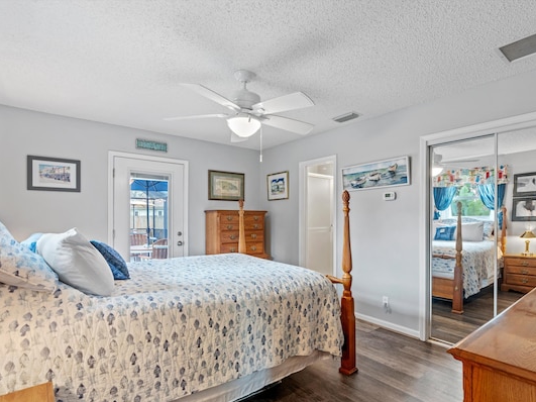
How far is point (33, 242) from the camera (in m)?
1.988
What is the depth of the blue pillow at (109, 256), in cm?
204.1
